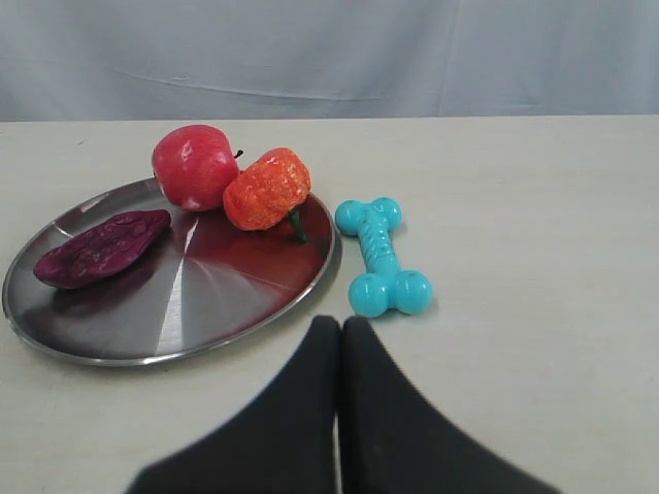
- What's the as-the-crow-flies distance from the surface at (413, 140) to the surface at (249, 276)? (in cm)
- around 30.1 cm
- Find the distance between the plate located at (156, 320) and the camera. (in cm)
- around 38.3 cm
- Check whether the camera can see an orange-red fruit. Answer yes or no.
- yes
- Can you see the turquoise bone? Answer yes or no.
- yes
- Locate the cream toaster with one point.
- not in frame
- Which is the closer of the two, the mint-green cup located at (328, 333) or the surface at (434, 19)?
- can't see any mint-green cup
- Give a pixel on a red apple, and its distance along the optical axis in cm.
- (194, 167), 45.7 cm
